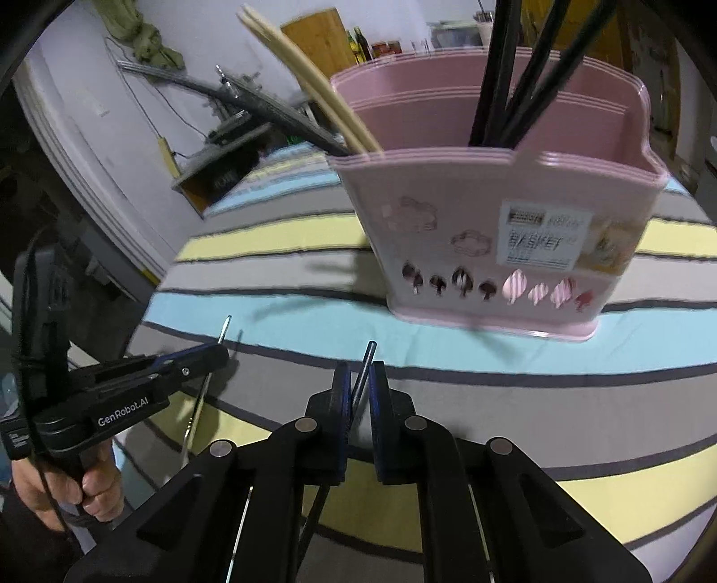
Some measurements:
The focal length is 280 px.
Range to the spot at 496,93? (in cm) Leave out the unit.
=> 6.3
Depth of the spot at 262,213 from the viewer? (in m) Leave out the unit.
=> 0.323
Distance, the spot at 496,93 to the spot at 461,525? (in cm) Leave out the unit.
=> 12.0
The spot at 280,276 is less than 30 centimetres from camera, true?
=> yes
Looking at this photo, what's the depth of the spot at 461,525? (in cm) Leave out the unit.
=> 4.1
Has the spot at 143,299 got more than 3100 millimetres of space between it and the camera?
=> no
